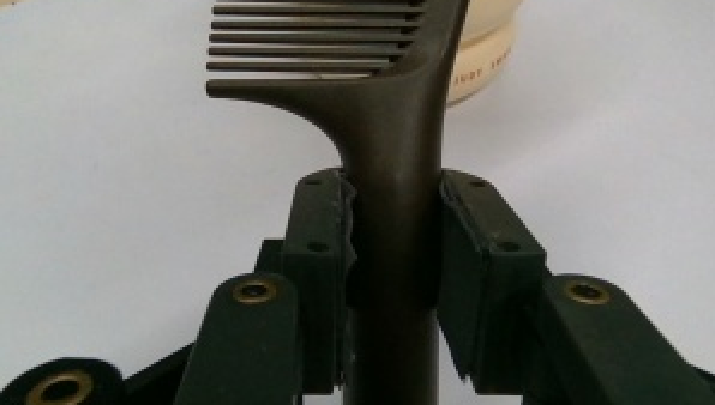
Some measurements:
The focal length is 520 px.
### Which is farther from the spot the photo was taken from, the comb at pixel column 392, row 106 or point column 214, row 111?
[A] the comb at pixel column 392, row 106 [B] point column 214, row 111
[B] point column 214, row 111

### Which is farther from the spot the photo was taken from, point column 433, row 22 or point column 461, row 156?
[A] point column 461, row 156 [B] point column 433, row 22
[A] point column 461, row 156

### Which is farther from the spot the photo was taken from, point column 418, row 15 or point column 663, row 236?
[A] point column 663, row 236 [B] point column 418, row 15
[A] point column 663, row 236

